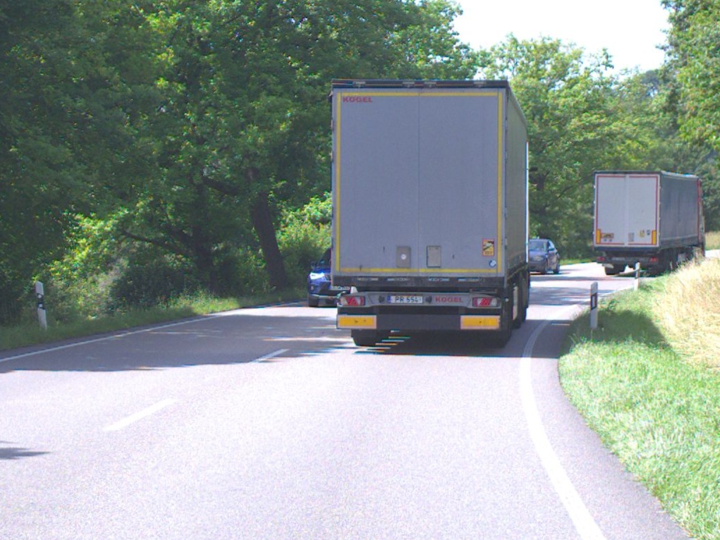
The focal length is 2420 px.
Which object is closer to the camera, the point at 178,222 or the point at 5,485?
the point at 5,485

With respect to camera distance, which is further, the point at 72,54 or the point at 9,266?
the point at 9,266

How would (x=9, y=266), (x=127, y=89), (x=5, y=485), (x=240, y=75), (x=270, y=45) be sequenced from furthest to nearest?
(x=270, y=45) > (x=240, y=75) > (x=9, y=266) > (x=127, y=89) > (x=5, y=485)

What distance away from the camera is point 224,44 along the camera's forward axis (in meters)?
65.0

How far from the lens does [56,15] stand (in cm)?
3838

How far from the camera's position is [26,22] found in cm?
3869

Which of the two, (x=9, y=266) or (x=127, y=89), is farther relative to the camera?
(x=9, y=266)

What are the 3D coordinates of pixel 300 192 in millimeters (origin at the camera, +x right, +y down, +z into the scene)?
(-1865, -2406, 74989)

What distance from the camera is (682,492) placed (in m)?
15.2

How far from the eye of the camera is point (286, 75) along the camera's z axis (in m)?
61.8

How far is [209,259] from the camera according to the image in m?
65.2

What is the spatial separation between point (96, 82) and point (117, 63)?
8.58 ft

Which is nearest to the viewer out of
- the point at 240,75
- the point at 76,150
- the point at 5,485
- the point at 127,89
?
the point at 5,485

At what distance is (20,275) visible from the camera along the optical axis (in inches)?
1954

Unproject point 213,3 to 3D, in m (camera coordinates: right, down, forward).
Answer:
(-3.76, -6.82, 62.03)

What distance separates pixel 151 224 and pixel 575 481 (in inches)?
1807

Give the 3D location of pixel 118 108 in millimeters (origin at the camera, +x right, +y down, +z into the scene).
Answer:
(-4452, -2951, 44548)

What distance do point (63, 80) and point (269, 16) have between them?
27.0 meters

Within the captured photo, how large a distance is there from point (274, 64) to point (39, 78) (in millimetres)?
16217

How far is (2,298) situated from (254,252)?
62.9 ft

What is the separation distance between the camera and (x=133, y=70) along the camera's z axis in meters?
46.0

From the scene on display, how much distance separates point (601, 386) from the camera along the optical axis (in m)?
26.2

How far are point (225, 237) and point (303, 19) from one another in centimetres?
664
